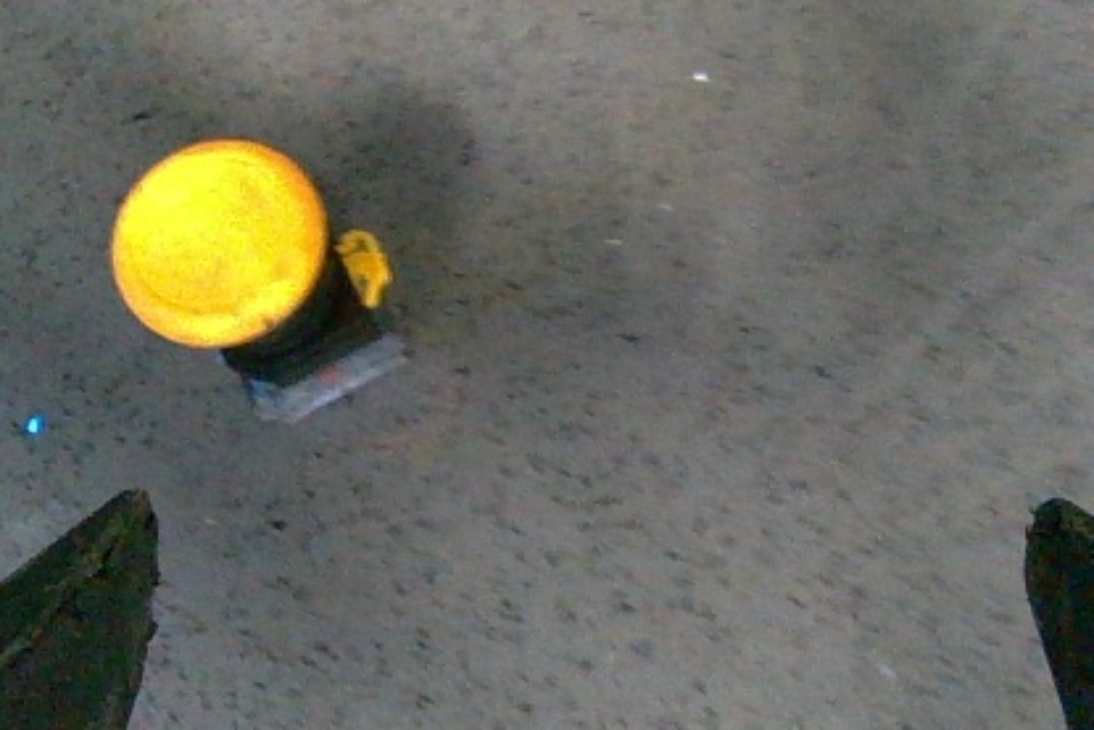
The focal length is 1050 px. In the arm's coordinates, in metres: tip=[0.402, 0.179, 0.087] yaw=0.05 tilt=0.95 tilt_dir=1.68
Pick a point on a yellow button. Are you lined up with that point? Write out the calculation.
Yellow button: pixel (222, 238)
Where the gripper would land if it went straight down: (589, 653)
Error right in the picture ≈ -0.062 m
Error up in the picture ≈ 0.062 m
Picture right, in the arm's axes = (cos(yaw), sin(yaw)) = (cos(0.05), sin(0.05)) = (0.999, 0.050)
Picture up, in the arm's axes = (-sin(yaw), cos(yaw)) = (-0.050, 0.999)
Move = error right × picture right + error up × picture up = -0.062 × (0.999, 0.050) + 0.062 × (-0.050, 0.999) = (-0.065, 0.059) m
Target = tip + move = (0.402, 0.179) + (-0.065, 0.059) = (0.337, 0.238) m
Distance to move = √((-0.065)² + 0.059²) = 0.088 m
Lined up (within 0.02 m)? 0.088 ≥ 0.02, so no
